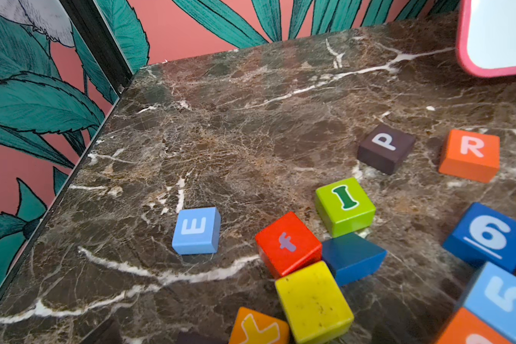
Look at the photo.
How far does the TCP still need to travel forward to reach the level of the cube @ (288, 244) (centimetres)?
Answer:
approximately 5.6 centimeters
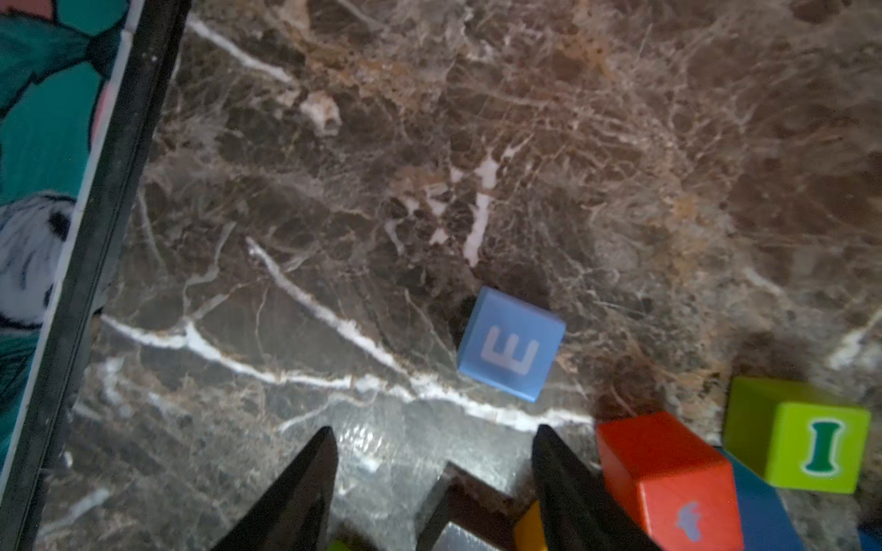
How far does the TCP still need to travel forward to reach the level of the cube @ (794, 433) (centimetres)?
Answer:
approximately 0.5 centimeters
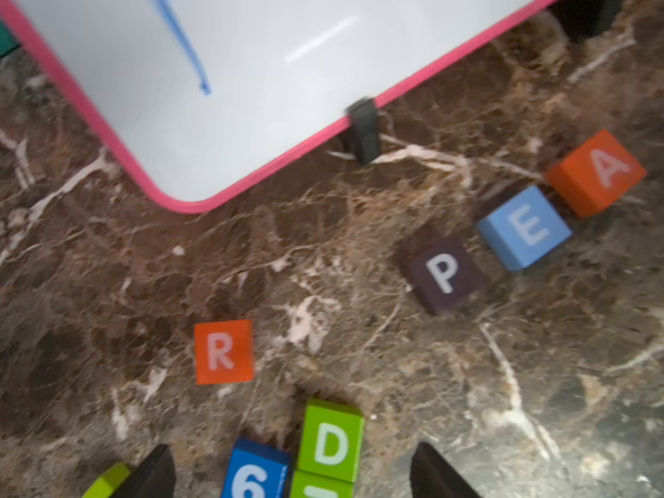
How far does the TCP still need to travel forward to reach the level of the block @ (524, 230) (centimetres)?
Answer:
approximately 9.4 centimeters
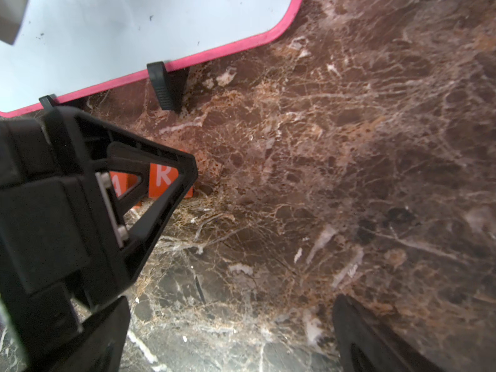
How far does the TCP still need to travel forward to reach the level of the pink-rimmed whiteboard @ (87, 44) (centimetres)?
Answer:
approximately 13.1 centimeters
